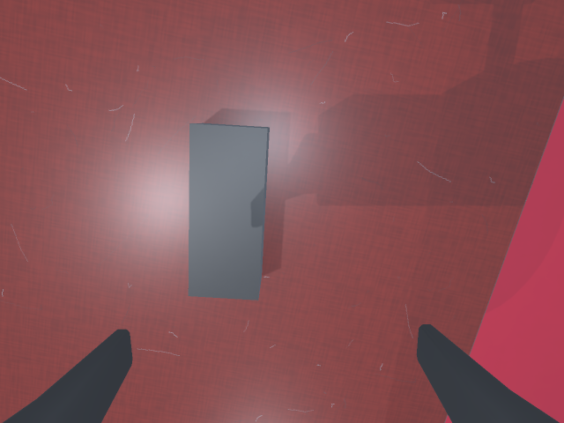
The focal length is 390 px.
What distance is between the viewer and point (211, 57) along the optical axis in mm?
271

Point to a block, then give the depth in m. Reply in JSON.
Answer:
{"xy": [226, 210], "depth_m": 0.252}

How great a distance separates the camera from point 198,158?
0.245 meters

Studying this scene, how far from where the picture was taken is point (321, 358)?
1.063 feet

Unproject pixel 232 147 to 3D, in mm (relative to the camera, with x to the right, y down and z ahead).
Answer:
(-31, -40, 243)

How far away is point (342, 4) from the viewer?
0.263 meters

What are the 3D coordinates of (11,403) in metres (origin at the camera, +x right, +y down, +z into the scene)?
(-0.233, 0.165, 0.335)

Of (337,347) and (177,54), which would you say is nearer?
(177,54)

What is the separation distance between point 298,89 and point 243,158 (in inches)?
2.78

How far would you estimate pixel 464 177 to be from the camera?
29.0 cm

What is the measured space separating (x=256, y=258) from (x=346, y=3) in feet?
0.597

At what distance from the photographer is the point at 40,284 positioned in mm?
309

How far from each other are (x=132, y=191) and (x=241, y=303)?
121 millimetres

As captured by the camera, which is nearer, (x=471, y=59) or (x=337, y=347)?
(x=471, y=59)

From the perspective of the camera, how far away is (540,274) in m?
1.244

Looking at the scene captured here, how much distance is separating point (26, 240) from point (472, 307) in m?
0.355

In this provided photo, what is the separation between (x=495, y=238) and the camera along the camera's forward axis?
0.300 metres

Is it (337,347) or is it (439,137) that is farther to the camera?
(337,347)
